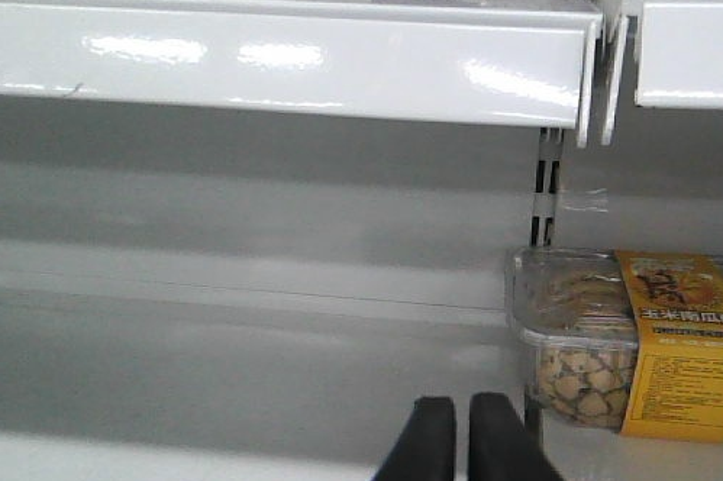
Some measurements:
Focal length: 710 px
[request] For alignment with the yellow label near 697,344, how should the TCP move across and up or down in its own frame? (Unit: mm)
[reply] 156 mm to the right, then 136 mm down
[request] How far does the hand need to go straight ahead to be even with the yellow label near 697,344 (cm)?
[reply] 30.1 cm
